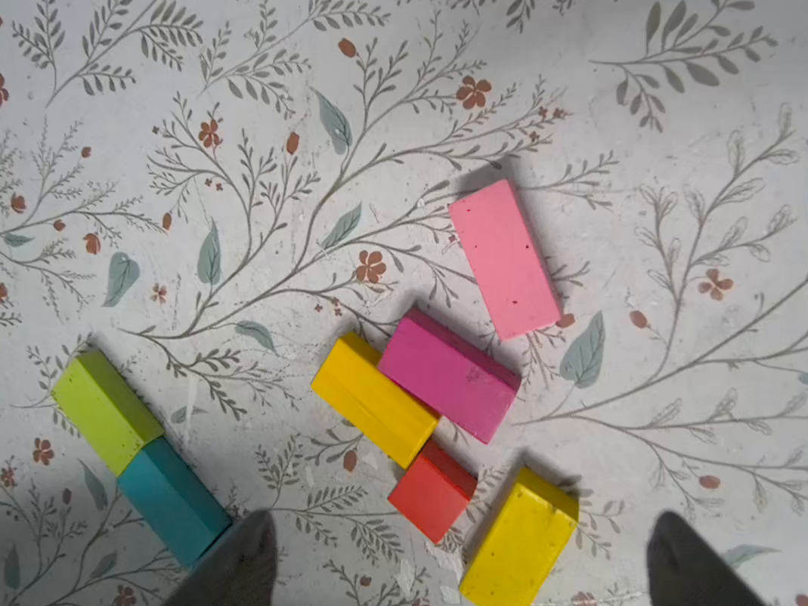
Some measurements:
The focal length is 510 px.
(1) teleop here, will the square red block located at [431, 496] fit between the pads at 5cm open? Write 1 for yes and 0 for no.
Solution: 1
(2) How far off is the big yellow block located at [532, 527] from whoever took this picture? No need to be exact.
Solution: 22cm
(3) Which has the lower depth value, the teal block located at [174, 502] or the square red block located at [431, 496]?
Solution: the square red block
